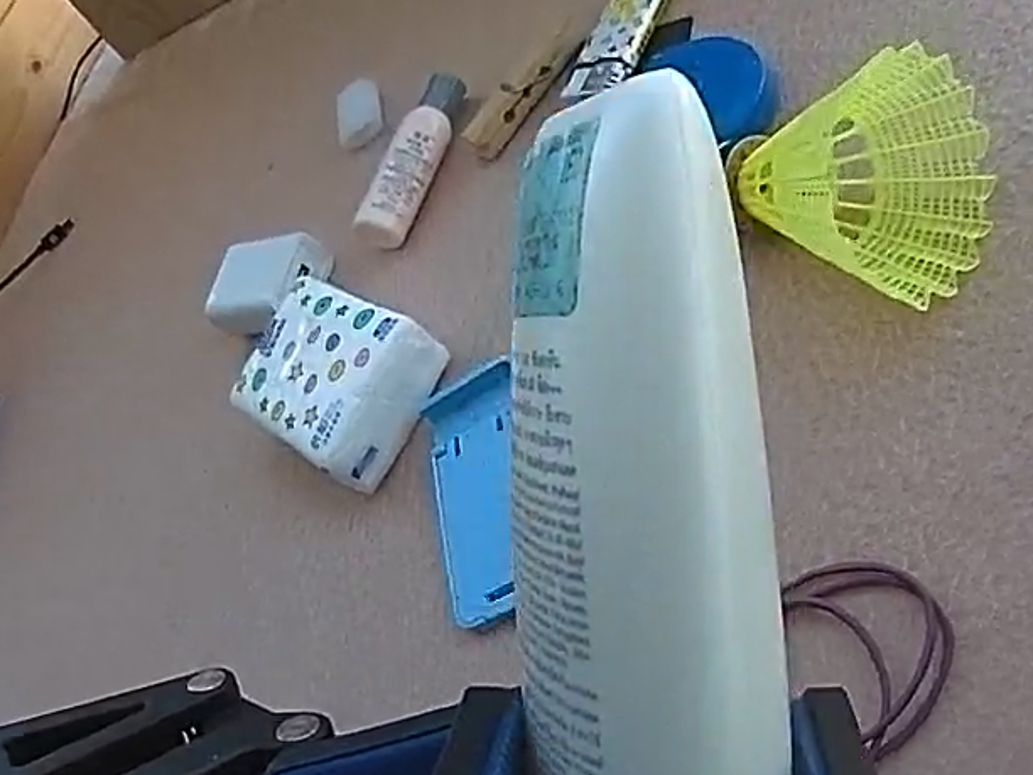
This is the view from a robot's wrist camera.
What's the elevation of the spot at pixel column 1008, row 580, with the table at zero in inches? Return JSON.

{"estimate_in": 0.0}

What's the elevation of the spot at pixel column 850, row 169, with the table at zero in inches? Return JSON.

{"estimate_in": 1.8}

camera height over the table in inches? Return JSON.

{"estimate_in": 8.6}

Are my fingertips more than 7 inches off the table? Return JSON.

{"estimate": false}

